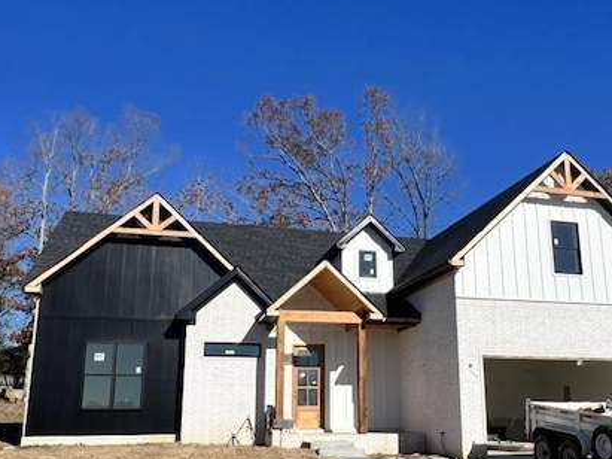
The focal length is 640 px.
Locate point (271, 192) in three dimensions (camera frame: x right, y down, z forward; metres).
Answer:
(-1.87, -2.00, 35.97)

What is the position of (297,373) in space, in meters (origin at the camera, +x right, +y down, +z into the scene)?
(-0.24, 3.94, 17.43)

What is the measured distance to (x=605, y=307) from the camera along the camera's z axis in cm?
1627

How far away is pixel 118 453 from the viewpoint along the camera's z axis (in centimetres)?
1408

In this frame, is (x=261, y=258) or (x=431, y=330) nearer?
(x=431, y=330)

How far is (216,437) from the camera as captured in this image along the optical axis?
646 inches

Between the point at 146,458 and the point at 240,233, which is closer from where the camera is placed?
the point at 146,458

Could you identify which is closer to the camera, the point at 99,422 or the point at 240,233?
the point at 99,422

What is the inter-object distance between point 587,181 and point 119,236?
42.1 feet

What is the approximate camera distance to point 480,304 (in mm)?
15624

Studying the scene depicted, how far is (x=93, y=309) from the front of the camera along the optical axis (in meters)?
17.1

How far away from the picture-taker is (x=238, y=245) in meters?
20.8

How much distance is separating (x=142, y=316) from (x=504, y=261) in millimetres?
9576

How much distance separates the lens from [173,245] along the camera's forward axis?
18.1 meters

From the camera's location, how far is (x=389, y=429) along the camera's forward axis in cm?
1747

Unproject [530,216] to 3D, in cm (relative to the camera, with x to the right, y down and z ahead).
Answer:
(600, -34, 1676)

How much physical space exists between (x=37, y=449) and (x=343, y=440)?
715cm

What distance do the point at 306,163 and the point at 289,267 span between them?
1665 centimetres

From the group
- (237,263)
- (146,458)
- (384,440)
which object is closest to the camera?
(146,458)

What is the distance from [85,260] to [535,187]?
12.1 metres

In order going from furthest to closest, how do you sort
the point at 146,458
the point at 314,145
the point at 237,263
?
the point at 314,145, the point at 237,263, the point at 146,458

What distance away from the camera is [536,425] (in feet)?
43.0

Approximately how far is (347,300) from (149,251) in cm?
560
